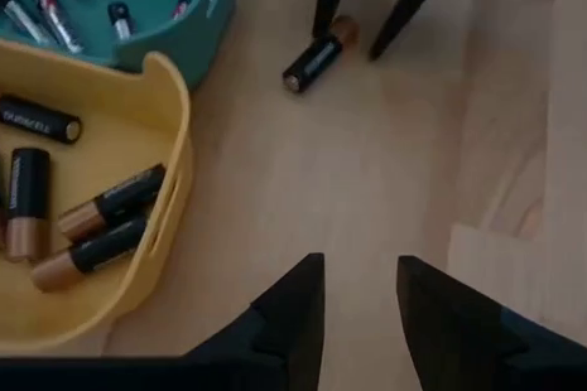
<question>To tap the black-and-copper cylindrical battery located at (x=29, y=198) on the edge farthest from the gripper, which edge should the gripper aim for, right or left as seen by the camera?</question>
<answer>left</answer>
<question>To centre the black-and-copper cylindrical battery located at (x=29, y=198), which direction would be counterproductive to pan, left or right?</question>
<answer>right</answer>
